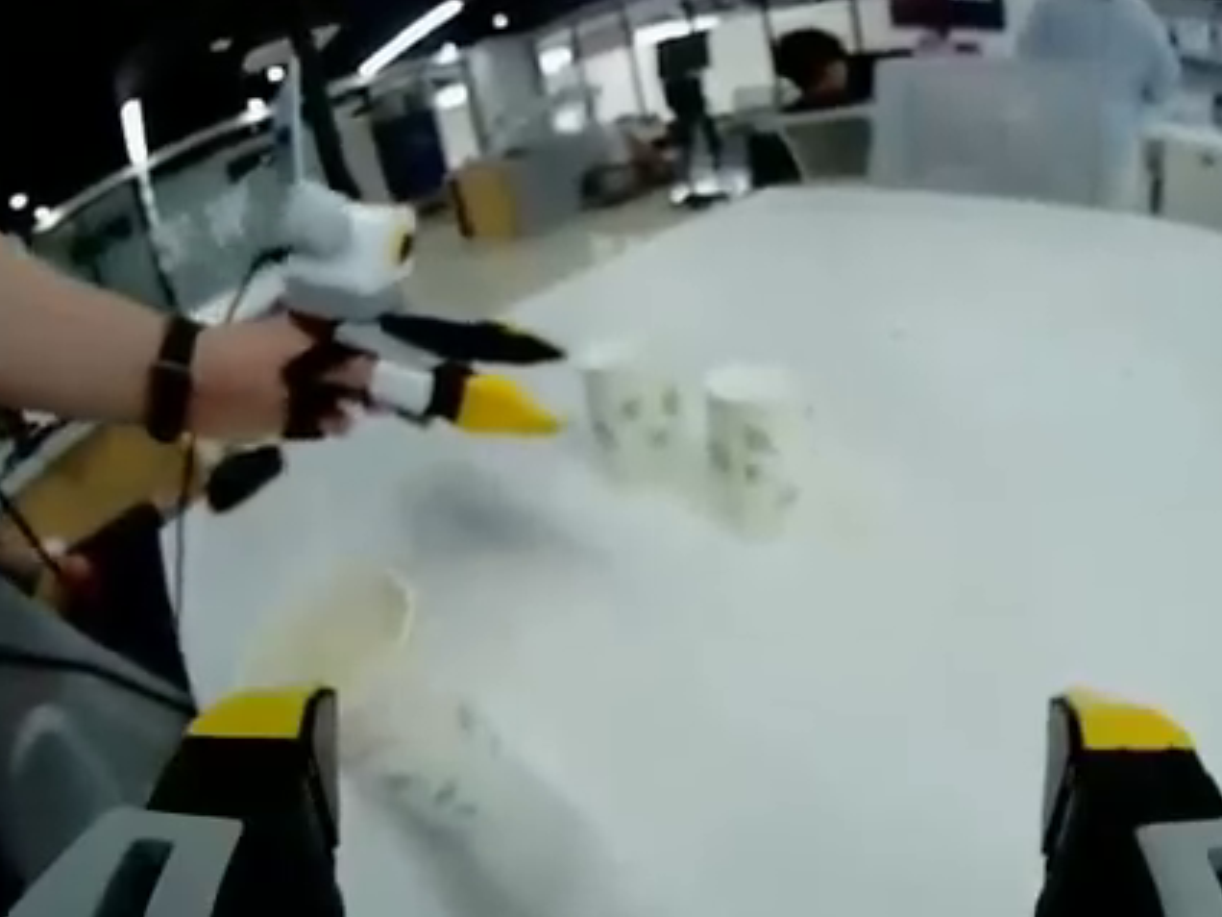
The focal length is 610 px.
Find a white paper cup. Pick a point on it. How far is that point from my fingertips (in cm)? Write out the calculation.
Where the fingertips would meet: at (738, 679), depth ≈ 12.8 cm
White paper cup: at (753, 405), depth ≈ 29.9 cm
Ahead = object depth − fingertip depth = 29.9 − 12.8 = 17.1 cm
Right of the fingertips ≈ 2.1 cm
Down from the fingertips ≈ -6.8 cm
Straight-line distance = √(ahead² + right² + down²) = √(17.1² + 2.1² + (-6.8)²) = 18.5 cm
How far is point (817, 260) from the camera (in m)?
0.731
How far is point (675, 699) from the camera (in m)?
0.252
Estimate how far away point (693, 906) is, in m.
0.168
